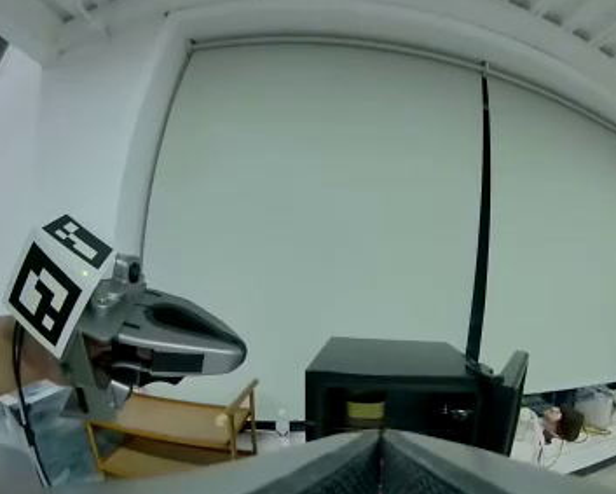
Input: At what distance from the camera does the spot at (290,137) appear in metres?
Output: 1.36 metres
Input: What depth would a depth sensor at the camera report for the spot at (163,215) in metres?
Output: 1.39 metres
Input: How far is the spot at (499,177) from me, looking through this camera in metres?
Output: 1.21 metres
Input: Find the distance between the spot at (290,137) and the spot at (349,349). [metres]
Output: 1.10 metres
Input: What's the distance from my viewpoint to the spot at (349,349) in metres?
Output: 0.64 metres
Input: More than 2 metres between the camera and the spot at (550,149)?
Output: nope
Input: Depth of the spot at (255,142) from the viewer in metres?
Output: 1.37 metres
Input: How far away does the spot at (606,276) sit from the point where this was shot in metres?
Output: 1.03 metres
